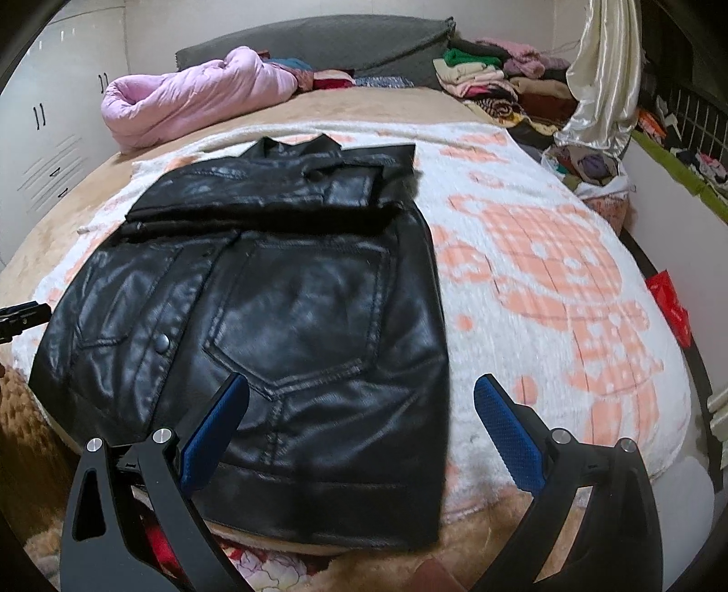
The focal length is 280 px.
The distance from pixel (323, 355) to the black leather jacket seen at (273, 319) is 50 mm.
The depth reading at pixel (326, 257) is 260 mm.
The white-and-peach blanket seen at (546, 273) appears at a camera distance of 258 mm.
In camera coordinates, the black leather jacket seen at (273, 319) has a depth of 210 mm.
